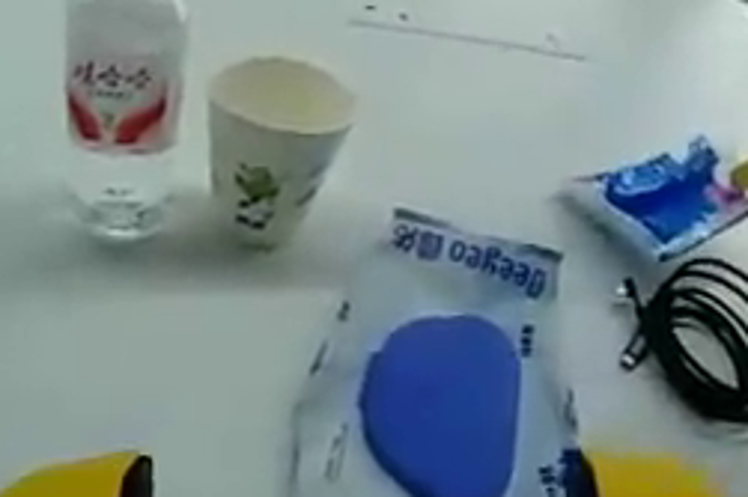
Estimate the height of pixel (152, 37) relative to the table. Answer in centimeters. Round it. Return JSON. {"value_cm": 12}
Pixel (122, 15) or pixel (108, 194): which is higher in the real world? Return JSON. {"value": "pixel (122, 15)"}
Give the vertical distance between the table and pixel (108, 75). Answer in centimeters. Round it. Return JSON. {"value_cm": 10}
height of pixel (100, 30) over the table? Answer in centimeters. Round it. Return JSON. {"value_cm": 12}
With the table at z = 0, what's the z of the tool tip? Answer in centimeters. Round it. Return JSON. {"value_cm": 12}
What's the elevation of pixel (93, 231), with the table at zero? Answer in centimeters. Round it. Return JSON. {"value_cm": 0}
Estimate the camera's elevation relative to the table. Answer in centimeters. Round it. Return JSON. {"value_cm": 24}
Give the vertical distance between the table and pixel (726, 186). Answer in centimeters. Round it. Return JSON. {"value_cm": 6}
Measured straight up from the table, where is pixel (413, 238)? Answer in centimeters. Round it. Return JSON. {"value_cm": 2}
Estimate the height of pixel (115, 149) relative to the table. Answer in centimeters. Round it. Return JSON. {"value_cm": 6}
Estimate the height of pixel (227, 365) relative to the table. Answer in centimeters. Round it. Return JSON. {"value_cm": 0}
